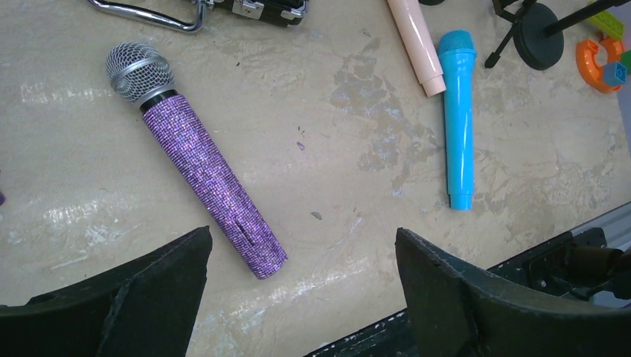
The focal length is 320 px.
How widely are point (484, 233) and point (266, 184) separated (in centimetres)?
32.0

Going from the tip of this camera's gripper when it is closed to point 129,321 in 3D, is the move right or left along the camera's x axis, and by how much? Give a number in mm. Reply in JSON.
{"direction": "left", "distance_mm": 41}

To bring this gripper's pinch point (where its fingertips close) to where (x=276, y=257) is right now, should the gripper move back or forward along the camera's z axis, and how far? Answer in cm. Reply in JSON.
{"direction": "forward", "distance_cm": 15.3}

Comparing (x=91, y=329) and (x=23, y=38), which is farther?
(x=23, y=38)

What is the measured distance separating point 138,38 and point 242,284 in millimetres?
259

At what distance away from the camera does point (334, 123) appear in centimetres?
37.5

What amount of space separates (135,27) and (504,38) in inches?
20.32

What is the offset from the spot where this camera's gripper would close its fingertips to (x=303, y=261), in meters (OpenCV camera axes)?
(-0.011, 0.063, 0.199)

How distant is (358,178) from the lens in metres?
0.381

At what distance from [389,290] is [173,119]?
301 mm

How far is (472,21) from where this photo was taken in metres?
0.479

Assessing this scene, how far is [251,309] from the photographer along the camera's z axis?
0.322 meters

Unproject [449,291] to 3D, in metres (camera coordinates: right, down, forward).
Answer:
(0.036, 0.031, 0.090)

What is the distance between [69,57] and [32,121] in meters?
0.064

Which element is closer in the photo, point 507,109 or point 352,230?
point 352,230

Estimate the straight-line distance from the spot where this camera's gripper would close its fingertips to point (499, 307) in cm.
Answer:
9.4

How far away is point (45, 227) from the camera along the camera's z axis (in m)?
0.263

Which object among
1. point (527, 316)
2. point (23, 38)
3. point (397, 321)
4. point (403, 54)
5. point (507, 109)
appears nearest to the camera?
point (527, 316)

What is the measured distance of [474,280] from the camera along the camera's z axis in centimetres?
8.5

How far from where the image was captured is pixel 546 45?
0.517 metres

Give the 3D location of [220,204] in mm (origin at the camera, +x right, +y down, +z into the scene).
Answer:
(-89, 20, 283)

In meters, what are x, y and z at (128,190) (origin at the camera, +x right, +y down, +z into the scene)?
(-0.175, 0.008, 0.288)

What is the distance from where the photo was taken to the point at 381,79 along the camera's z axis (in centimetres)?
40.5

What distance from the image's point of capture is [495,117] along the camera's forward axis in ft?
1.576

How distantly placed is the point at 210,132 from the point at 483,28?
0.439 meters

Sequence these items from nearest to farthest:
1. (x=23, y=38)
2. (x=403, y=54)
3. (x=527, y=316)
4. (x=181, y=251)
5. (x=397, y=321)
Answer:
(x=527, y=316), (x=181, y=251), (x=23, y=38), (x=397, y=321), (x=403, y=54)

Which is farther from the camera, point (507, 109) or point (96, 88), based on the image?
point (507, 109)
